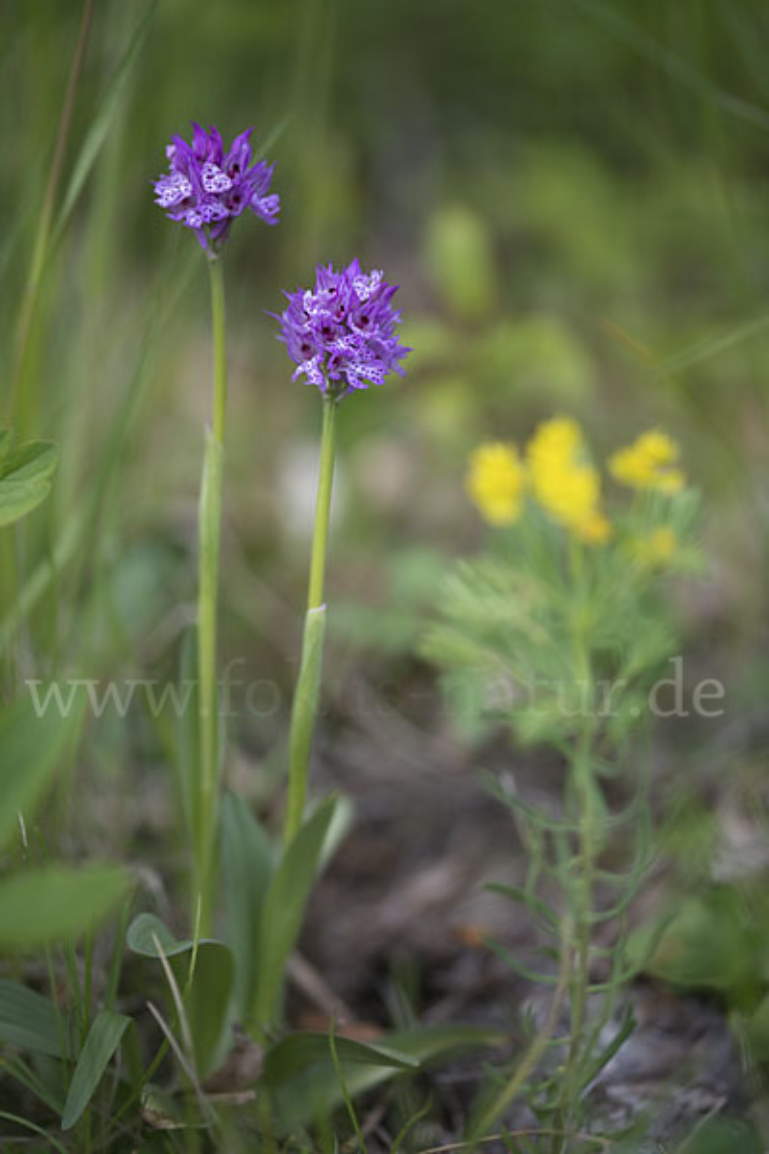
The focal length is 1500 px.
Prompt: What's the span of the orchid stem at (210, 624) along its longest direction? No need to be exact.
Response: 16 centimeters.

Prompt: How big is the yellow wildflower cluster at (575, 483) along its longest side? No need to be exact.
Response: 6 centimeters.

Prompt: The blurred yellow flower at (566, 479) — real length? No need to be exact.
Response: 3 centimeters.

